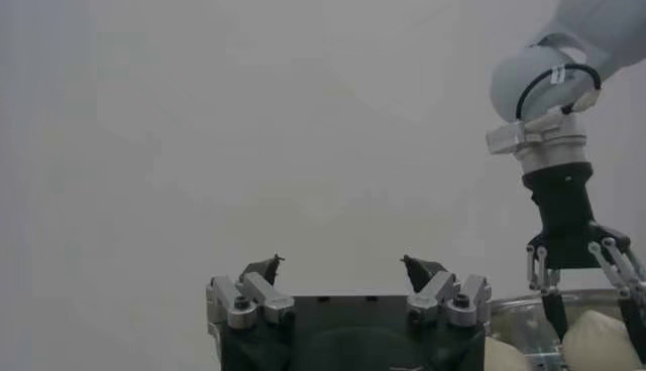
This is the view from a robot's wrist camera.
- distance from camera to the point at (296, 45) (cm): 58
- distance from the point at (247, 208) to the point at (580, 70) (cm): 46
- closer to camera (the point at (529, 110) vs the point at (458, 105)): point at (529, 110)
